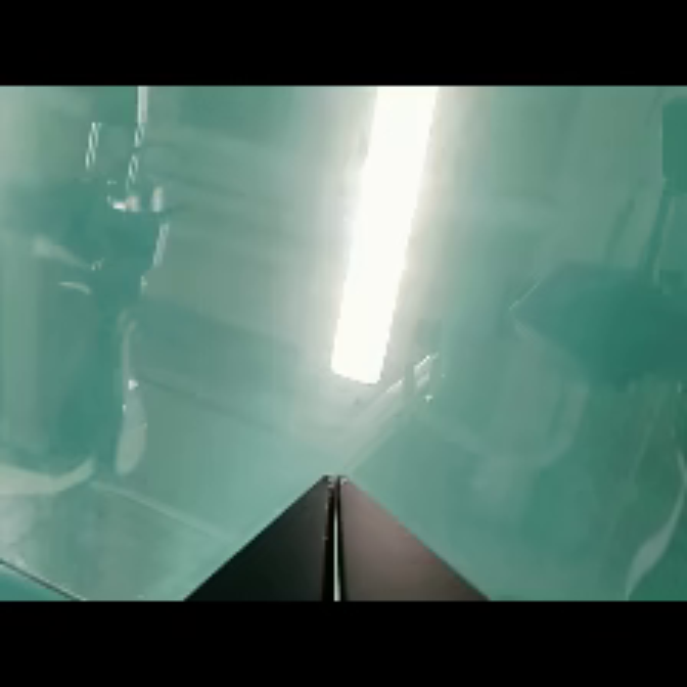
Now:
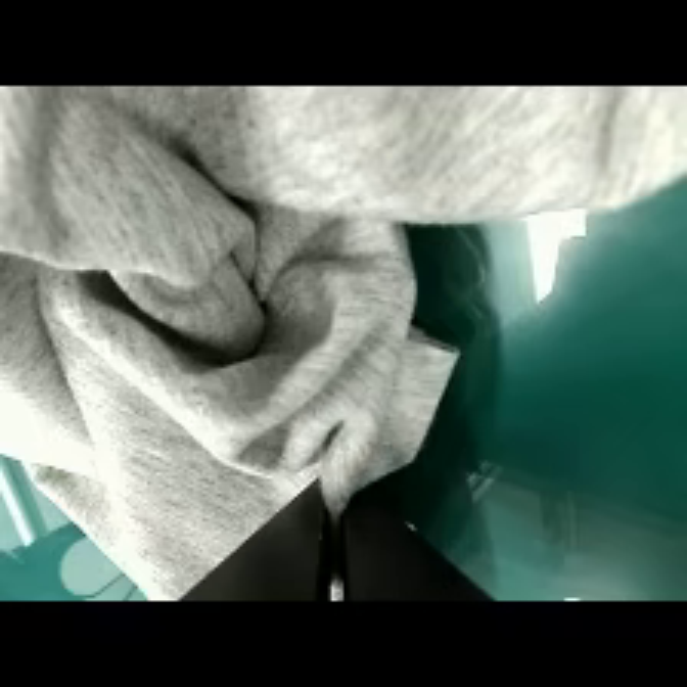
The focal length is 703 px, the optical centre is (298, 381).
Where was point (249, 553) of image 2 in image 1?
on the gripper
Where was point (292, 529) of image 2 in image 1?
on the gripper
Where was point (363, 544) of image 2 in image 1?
on the gripper
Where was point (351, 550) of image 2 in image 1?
on the gripper
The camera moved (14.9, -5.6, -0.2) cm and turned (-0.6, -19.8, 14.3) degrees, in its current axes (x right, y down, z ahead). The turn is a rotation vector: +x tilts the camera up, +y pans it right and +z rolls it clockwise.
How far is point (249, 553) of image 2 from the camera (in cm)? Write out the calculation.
Match in image 1: it moves with the camera, so can't triangulate
Depth by eye ≈ 14.5 cm
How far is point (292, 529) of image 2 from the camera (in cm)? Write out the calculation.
Match in image 1: it moves with the camera, so can't triangulate
Depth by eye ≈ 15.7 cm
